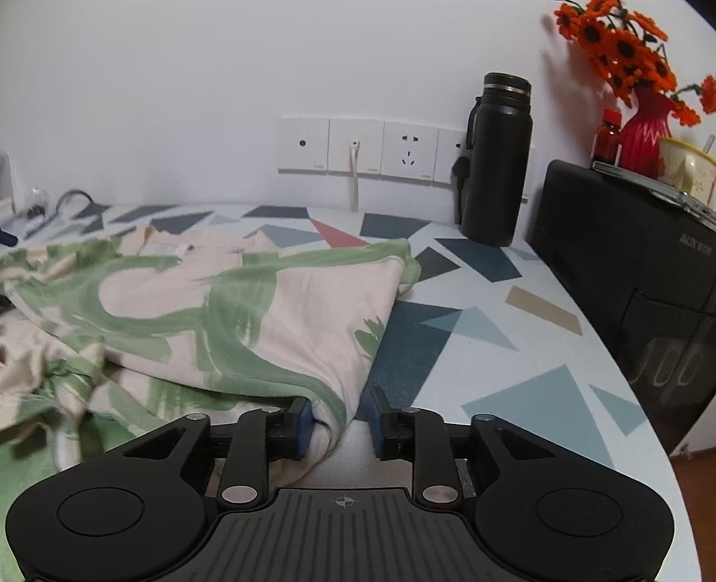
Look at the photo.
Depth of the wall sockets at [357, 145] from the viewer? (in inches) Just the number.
20.8

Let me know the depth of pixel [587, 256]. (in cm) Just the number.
35.6

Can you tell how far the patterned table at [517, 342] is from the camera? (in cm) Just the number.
26.6

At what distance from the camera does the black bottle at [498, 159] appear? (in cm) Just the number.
42.8

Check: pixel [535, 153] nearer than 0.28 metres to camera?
no

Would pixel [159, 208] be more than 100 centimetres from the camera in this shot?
no

